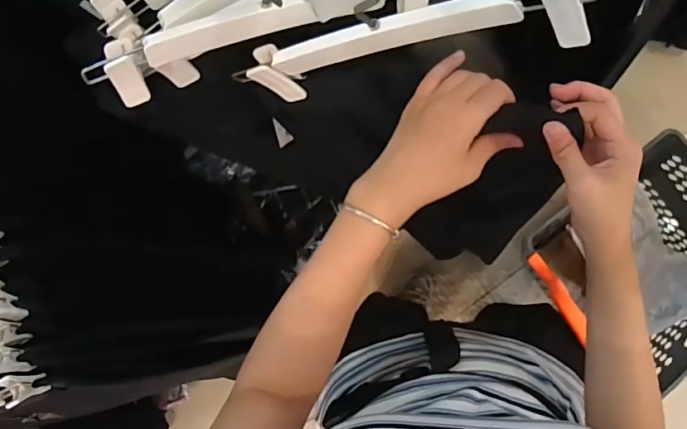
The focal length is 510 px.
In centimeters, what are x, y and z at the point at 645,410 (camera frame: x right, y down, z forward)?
(24.8, 16.2, 34.7)

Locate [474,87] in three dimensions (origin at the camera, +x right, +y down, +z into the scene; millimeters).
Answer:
(99, -99, 376)

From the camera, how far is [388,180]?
38.2 centimetres

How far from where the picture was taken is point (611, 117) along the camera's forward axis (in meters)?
0.34

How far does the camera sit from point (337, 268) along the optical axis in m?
0.38

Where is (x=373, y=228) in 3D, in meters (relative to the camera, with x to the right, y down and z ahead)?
(0.023, 0.010, 0.380)

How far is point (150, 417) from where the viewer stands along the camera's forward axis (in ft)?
4.63

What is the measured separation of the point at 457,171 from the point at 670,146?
865 mm

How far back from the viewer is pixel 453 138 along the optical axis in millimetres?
369

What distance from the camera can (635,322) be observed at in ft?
1.15

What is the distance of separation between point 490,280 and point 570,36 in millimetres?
1217

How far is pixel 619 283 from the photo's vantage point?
34.6 centimetres

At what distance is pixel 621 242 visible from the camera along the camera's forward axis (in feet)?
1.11

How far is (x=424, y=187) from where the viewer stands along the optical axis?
1.249 ft
